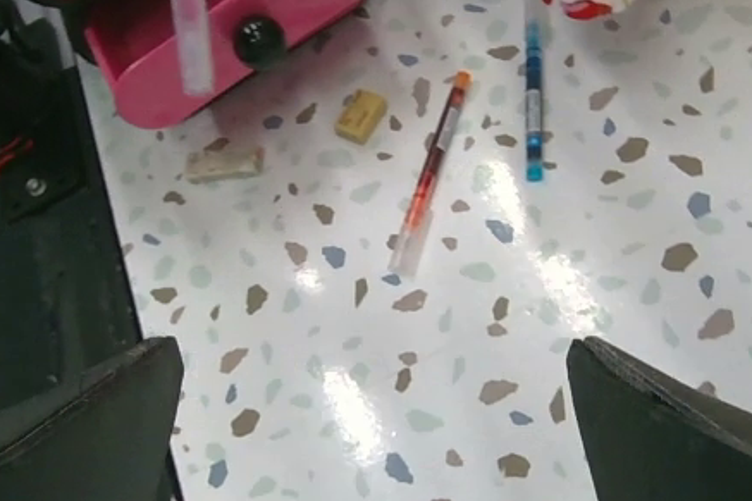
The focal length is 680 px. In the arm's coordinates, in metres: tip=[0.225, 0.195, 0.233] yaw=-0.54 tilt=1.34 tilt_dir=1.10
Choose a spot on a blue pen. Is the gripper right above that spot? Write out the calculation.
Blue pen: at (534, 109)
Spot straight below the gripper: (505, 490)
Offset right in the image ≈ 0.038 m
Offset up in the image ≈ 0.217 m
Image right, in the arm's axes = (cos(yaw), sin(yaw)) = (cos(-0.54), sin(-0.54)) = (0.858, -0.514)
Image up, in the arm's axes = (-sin(yaw), cos(yaw)) = (0.514, 0.858)
Move = offset right · image right + offset up · image up = 0.038 · (0.858, -0.514) + 0.217 · (0.514, 0.858) = (0.144, 0.167) m
New position = tip + move = (0.225, 0.195) + (0.144, 0.167) = (0.369, 0.362) m
Distance to move = √(0.144² + 0.167²) = 0.221 m
Lined up (within 0.02 m)? 0.221 ≥ 0.02, so no
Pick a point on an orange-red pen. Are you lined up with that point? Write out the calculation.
Orange-red pen: at (429, 176)
Spot straight below the gripper: (505, 490)
Offset right in the image ≈ -0.030 m
Offset up in the image ≈ 0.184 m
Image right, in the arm's axes = (cos(yaw), sin(yaw)) = (cos(-0.54), sin(-0.54)) = (0.858, -0.514)
Image up, in the arm's axes = (-sin(yaw), cos(yaw)) = (0.514, 0.858)
Move = offset right · image right + offset up · image up = -0.030 · (0.858, -0.514) + 0.184 · (0.514, 0.858) = (0.069, 0.173) m
New position = tip + move = (0.225, 0.195) + (0.069, 0.173) = (0.294, 0.368) m
Distance to move = √(0.069² + 0.173²) = 0.186 m
Lined up (within 0.02 m)? 0.186 ≥ 0.02, so no
